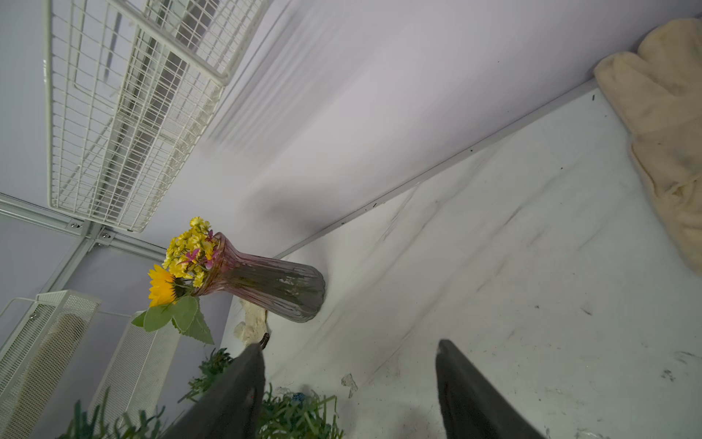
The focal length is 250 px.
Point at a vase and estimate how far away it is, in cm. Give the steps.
Position in the image: (283, 285)
Edge pixels: (212, 265), (322, 303)
Apparent size = √((322 - 212)² + (303 - 265)²) = 116 px
Real size ≈ 20.6 cm
Depth = focal length × real size / apparent size = 250 × 20.6 / 116 = 44.4 cm
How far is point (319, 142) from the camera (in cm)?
41.5
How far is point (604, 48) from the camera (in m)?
0.29
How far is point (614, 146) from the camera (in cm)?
25.9
